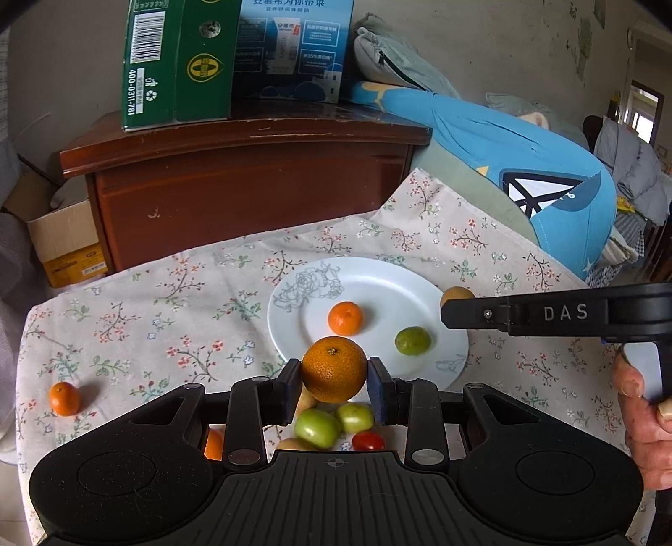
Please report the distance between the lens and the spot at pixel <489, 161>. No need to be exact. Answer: 36 cm
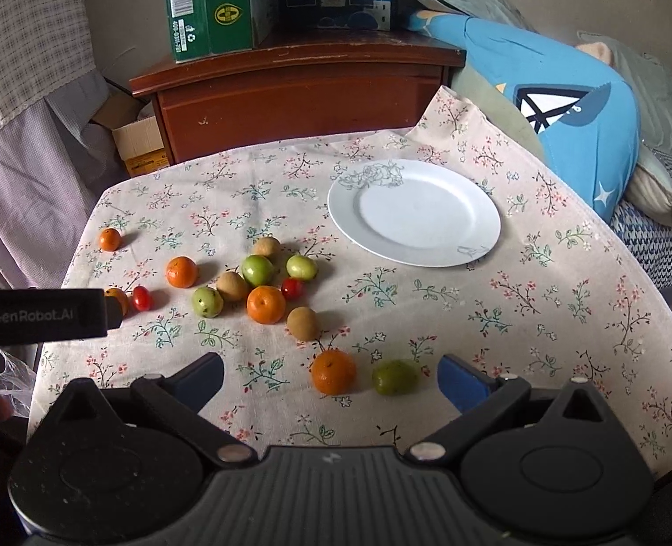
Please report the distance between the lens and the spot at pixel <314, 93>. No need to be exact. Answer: 43 cm
